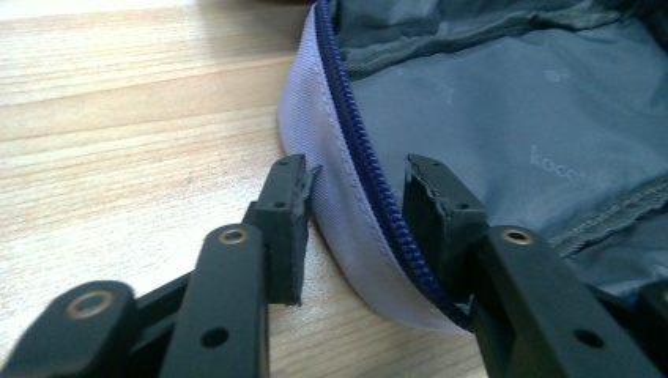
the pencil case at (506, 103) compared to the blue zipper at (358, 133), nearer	blue zipper
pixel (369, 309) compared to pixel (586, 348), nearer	pixel (586, 348)
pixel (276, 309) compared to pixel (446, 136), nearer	pixel (276, 309)
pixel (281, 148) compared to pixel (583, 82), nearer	pixel (281, 148)
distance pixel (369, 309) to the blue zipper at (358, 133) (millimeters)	57
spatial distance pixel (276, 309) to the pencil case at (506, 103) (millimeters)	120
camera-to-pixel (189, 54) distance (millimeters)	126
